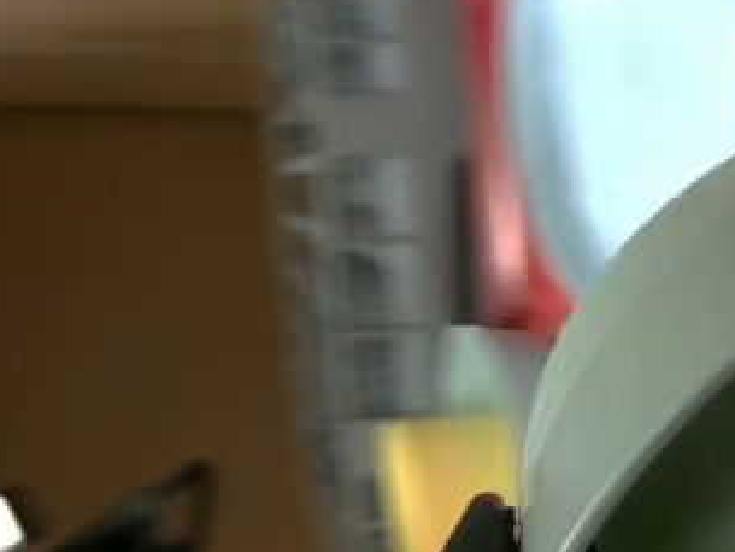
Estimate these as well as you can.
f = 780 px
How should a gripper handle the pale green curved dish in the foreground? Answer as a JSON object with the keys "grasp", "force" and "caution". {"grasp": "pinch the rim", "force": "gentle but firm", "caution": "avoid knocking it against the things nearby"}
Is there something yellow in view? Yes, there is.
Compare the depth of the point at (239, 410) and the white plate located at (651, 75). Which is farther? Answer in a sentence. Measured from the camera, the farther of the point at (239, 410) and the white plate located at (651, 75) is the point at (239, 410).
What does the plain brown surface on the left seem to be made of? Probably wood
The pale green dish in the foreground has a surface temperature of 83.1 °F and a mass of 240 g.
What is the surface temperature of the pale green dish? The pale green dish has a surface temperature of 83.1 °F.
